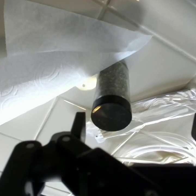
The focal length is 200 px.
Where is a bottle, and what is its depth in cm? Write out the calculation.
Pixel: (114, 87)
Opposite edges: (94, 97), (129, 94)
Size in the image = sqrt((129 - 94)^2 + (97 - 94)^2) = 35 px
Actual size: about 3.9 cm
Depth = focal length * actual size / size in the image = 200 * 3.9 / 35 = 22.3 cm
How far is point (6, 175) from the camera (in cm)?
8.6
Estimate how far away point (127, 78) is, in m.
0.253
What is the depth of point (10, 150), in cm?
42.9
